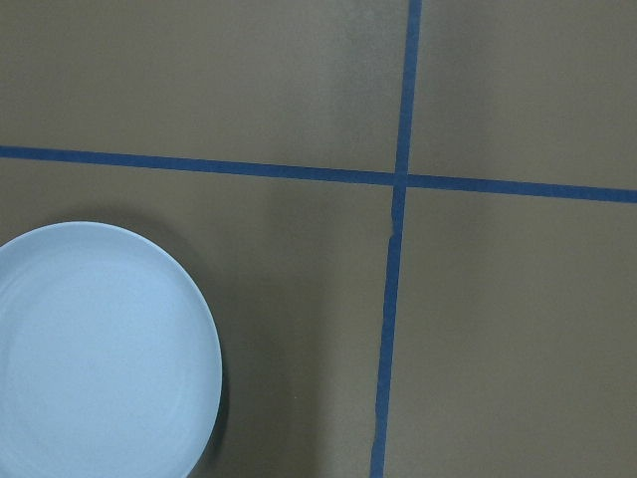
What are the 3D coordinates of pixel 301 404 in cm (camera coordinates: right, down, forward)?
(-1.5, 13.0, 35.8)

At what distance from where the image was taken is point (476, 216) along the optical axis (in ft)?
1.17

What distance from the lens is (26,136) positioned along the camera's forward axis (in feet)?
1.29

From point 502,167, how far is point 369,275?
0.435 feet

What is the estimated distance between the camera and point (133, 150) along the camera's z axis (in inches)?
15.09

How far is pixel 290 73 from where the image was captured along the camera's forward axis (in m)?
0.38

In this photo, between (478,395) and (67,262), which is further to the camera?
(67,262)

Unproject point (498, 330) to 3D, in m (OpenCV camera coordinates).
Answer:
(0.136, 0.070, 0.350)

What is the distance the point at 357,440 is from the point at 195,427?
0.407 feet

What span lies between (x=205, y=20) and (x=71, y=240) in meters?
0.21

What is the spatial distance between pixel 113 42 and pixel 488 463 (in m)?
0.45

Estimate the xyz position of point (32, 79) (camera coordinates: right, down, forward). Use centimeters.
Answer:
(-24.8, -13.6, 39.5)

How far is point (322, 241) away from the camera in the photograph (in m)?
0.36

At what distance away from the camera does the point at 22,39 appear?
15.68 inches

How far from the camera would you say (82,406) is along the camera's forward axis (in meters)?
0.37

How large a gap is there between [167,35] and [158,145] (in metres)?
0.10

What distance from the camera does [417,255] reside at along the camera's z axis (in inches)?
14.12

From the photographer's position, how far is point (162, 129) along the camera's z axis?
38.2cm

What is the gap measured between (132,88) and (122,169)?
0.228ft

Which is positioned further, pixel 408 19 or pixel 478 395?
pixel 408 19
